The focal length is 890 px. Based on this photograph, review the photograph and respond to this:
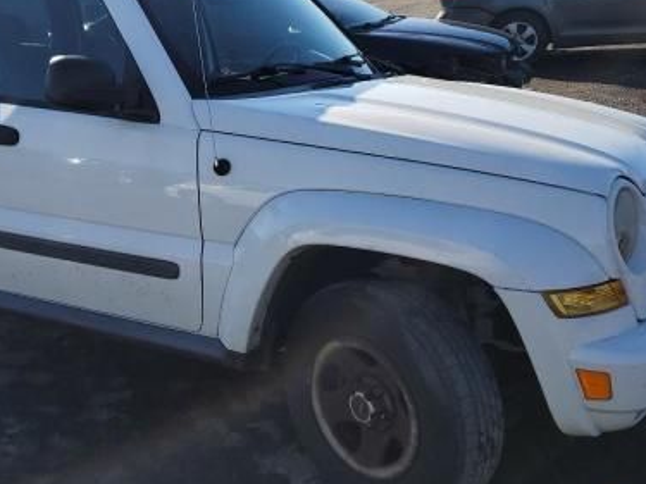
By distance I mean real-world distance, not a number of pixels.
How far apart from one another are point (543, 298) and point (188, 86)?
55.2 inches

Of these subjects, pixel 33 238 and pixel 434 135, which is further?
pixel 33 238

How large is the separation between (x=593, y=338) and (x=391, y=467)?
2.61 ft

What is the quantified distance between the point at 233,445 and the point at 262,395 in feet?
1.42

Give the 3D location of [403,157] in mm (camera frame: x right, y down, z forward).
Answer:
(246, -260, 2770)

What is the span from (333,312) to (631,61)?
10.2 meters

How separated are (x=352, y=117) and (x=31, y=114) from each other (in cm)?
127

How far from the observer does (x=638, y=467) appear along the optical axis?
3.37 meters

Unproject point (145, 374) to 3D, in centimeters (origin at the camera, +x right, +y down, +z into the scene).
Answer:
(-84, 63, 413)

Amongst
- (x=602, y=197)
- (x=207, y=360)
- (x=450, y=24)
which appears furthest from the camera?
(x=450, y=24)

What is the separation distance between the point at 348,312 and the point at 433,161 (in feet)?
1.84

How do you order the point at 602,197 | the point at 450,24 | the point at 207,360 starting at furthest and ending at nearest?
the point at 450,24, the point at 207,360, the point at 602,197

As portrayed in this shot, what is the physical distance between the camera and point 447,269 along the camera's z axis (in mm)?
3036

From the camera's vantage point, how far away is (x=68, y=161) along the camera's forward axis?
324cm

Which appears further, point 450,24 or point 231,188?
point 450,24

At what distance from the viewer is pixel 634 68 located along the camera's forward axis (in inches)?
452

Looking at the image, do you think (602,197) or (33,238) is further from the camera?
(33,238)

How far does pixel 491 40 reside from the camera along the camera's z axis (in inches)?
334

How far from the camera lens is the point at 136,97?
3117mm

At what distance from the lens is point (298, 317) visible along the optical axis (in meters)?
3.09

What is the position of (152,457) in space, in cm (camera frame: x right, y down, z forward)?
(-68, 86, 347)

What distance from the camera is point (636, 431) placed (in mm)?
3591

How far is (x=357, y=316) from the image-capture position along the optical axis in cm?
288
